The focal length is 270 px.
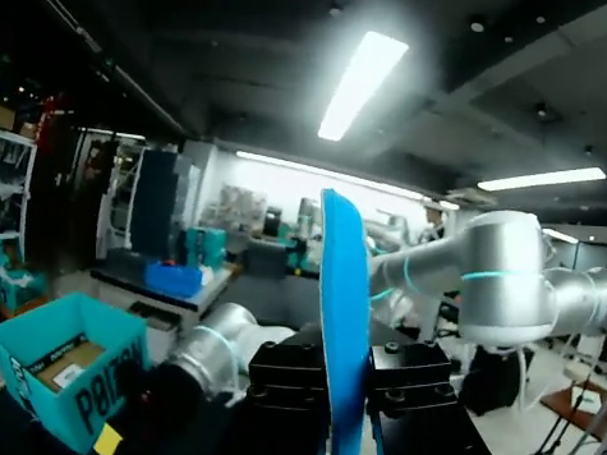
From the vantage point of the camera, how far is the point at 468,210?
5.086 m

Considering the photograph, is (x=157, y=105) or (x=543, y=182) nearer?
(x=543, y=182)

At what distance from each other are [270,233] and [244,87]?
2.820 meters

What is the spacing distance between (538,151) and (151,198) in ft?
15.965

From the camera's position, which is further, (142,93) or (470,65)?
(142,93)

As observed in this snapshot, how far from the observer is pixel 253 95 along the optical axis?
413.6 centimetres

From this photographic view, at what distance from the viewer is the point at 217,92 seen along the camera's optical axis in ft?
13.952

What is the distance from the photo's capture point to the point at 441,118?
320.7cm

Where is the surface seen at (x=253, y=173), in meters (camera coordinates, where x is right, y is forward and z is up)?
(-1.103, 5.749, 1.164)

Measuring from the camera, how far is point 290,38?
8.431 ft

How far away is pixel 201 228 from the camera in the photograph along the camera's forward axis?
2068 millimetres

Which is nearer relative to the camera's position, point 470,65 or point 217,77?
point 470,65

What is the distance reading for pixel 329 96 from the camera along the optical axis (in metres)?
3.613

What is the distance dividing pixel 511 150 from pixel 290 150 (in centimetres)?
412.5

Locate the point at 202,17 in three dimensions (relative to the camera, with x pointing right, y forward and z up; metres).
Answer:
(-1.333, 2.321, 2.434)

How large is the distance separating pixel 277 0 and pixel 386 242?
254.4 cm

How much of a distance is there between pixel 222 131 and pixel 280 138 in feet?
4.304

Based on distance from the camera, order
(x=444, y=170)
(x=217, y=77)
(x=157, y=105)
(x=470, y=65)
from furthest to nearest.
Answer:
1. (x=444, y=170)
2. (x=157, y=105)
3. (x=217, y=77)
4. (x=470, y=65)

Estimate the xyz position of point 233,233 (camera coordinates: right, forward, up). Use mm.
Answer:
(-1434, 5378, -118)

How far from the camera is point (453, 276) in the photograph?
0.327 meters

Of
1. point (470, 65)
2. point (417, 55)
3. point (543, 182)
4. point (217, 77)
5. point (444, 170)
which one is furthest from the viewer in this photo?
point (444, 170)

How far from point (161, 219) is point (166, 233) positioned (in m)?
0.110

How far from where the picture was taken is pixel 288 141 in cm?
536.5
